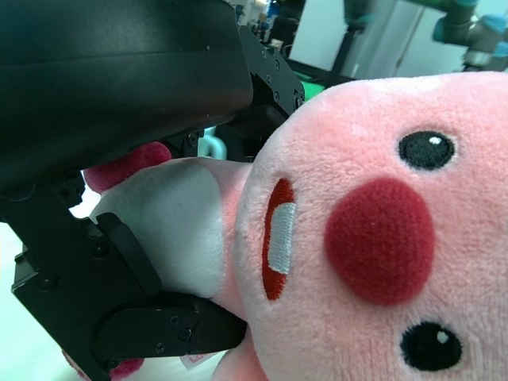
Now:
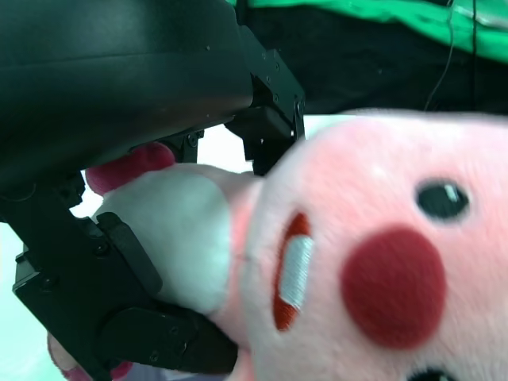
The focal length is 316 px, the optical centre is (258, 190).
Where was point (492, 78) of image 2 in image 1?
out of view
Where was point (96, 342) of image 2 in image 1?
on the gripper
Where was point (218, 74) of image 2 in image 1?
on the gripper
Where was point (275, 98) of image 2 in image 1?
on the gripper
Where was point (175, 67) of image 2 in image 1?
on the gripper
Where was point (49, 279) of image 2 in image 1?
on the gripper
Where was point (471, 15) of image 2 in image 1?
out of view
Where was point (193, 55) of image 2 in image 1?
on the gripper
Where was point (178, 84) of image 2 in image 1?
on the gripper
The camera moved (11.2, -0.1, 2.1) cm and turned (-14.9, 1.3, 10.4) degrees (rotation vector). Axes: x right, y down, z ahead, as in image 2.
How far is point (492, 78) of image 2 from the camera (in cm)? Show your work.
Same point in image 1: out of view, so can't triangulate
Depth ≈ 64.1 cm
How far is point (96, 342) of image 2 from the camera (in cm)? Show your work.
Same point in image 1: it moves with the camera, so can't triangulate
Depth ≈ 7.7 cm
